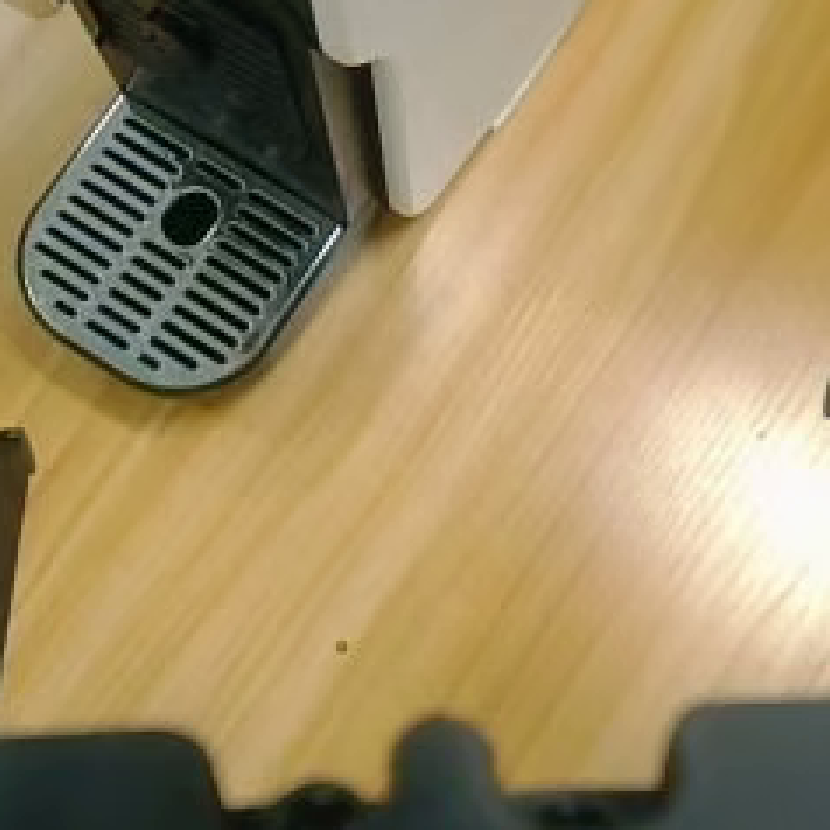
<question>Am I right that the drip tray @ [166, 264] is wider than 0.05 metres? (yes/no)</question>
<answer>Yes.</answer>
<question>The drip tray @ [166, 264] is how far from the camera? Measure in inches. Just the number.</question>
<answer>12.3</answer>
